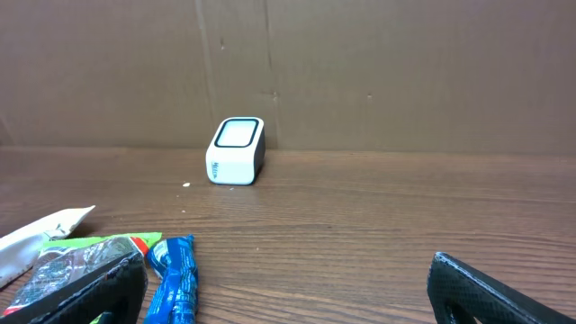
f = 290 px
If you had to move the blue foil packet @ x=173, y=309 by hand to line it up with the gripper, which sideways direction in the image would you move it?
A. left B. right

B.

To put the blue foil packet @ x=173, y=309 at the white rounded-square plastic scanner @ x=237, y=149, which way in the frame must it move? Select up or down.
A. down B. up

B.

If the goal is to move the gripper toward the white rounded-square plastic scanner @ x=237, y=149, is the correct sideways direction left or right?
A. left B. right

A.

